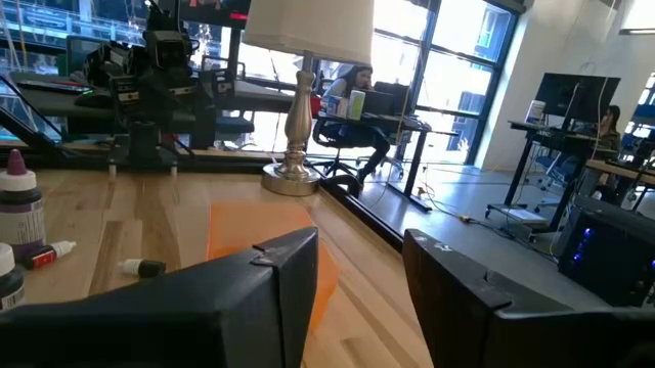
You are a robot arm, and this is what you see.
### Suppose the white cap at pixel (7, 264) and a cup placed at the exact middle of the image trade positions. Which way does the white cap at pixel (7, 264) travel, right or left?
Right.

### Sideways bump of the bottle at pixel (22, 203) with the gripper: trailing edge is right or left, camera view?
Right.

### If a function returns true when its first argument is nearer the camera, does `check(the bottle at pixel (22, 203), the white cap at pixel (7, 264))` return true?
No.

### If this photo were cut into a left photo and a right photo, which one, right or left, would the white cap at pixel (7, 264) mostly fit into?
Left.

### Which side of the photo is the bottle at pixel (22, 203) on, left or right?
Left.

